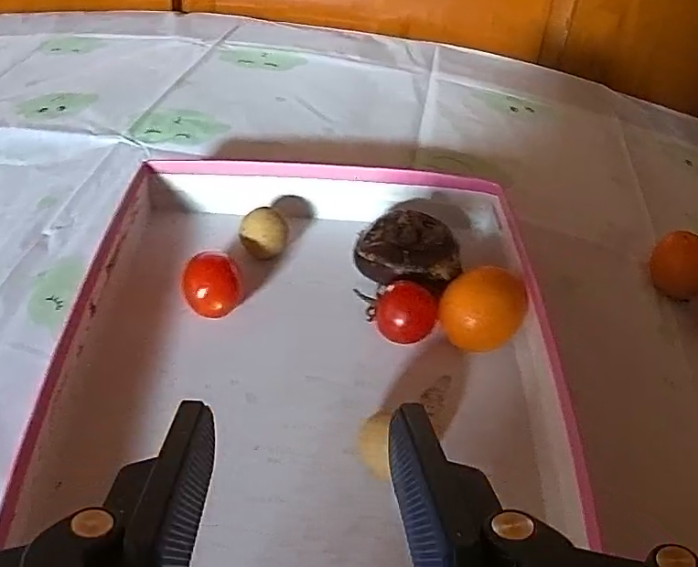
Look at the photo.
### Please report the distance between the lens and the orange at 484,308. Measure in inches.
Approximately 8.7 inches

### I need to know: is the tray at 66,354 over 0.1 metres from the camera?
Yes

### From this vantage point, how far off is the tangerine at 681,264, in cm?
Approximately 27.4 centimetres

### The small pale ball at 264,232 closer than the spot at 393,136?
Yes

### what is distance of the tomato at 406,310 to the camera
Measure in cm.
Approximately 22.6 centimetres

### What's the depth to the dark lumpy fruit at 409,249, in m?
Approximately 0.244 metres

